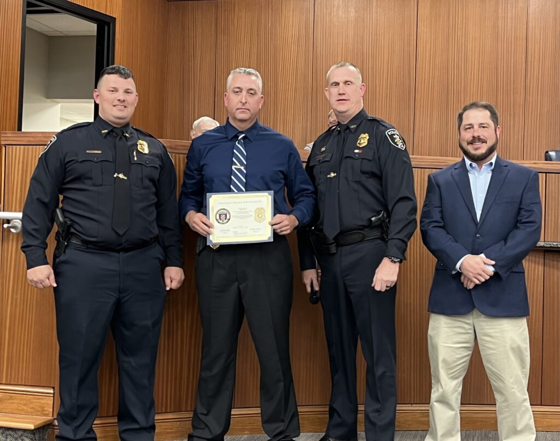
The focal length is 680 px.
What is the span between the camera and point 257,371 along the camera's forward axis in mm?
3373

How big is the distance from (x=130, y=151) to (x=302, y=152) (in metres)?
0.89

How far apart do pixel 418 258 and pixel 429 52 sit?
3.18 metres

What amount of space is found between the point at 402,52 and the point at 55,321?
423 cm

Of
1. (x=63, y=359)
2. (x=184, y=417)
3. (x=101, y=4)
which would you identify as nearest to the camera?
(x=63, y=359)

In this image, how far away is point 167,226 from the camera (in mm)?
2957

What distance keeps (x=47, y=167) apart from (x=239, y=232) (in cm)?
82

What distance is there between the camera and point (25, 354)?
2.98 meters

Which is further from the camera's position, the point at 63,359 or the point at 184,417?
the point at 184,417

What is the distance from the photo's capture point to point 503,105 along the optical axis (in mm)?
5973

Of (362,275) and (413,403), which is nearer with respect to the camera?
(362,275)

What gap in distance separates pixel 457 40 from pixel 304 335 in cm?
371

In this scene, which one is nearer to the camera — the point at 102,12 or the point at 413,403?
the point at 413,403

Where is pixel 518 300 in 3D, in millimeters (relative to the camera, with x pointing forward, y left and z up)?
(2795, -987, -330)

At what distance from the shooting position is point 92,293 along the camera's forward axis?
2.69 m

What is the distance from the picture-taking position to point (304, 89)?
6.24 m

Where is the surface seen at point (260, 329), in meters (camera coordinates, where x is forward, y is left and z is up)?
(2.91, 0.09, -0.47)

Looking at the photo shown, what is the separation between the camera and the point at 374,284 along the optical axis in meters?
2.79

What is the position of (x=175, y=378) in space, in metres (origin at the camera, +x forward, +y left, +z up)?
(3.23, 0.50, -0.76)

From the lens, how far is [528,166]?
11.1 ft

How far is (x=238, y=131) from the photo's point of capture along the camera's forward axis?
9.89ft

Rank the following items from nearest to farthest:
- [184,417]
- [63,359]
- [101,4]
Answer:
[63,359] < [184,417] < [101,4]

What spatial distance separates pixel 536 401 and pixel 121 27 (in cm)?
444
